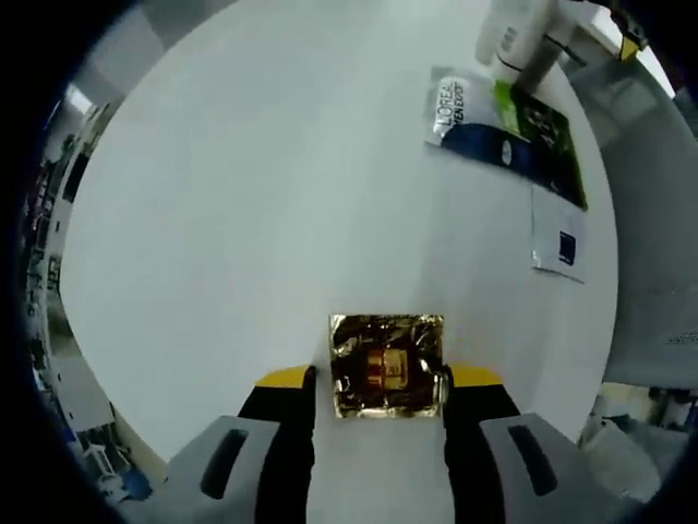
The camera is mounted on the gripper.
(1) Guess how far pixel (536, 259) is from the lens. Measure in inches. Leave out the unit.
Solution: 5.0
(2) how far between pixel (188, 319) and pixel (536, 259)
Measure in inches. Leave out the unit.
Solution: 9.9
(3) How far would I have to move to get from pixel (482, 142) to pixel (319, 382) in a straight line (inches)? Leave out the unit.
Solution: 7.7
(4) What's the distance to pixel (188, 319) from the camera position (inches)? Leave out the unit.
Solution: 5.1
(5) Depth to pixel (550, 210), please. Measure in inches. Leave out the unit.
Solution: 5.2
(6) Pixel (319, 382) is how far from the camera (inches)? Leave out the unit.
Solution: 4.8
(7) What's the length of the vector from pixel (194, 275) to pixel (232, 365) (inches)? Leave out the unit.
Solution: 2.8
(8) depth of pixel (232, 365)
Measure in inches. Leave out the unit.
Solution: 4.9
